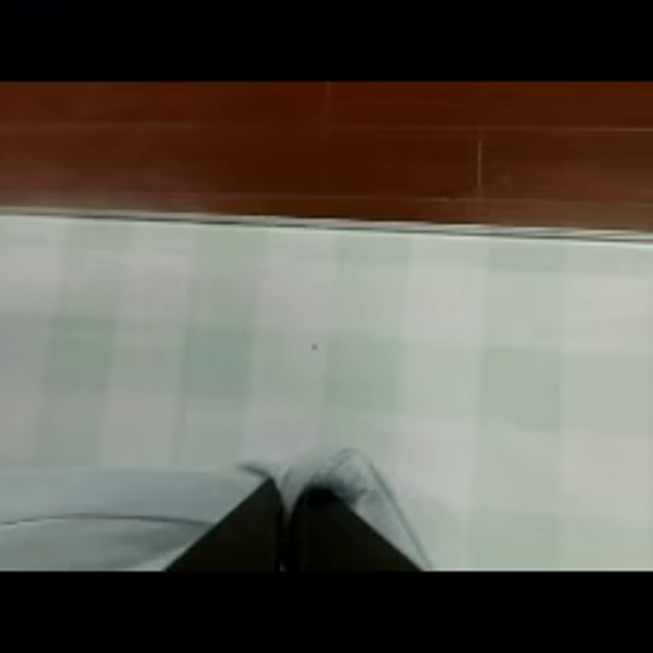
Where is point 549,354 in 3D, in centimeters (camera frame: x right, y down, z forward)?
(13.8, -0.4, 34.6)

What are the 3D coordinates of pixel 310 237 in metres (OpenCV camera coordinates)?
(0.015, -0.072, 0.382)

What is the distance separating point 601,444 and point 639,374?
41 mm

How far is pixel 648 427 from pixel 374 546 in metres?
0.247

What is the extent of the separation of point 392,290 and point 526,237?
0.254 ft

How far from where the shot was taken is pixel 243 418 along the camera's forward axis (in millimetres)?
364

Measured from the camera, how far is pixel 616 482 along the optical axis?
0.329 metres

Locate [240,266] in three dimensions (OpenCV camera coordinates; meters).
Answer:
(-0.025, -0.055, 0.382)

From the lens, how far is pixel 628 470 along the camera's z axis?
0.329m

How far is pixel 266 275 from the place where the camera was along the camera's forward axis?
37.9 centimetres

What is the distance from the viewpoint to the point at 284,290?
0.376 metres

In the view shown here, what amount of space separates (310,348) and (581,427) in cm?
14.4

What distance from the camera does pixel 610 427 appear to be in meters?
0.334

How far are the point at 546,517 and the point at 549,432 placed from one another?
42 millimetres

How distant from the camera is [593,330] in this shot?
34.5cm

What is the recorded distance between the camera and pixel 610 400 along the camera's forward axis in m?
0.337

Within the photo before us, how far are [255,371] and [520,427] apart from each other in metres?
0.142

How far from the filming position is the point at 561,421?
33.8cm
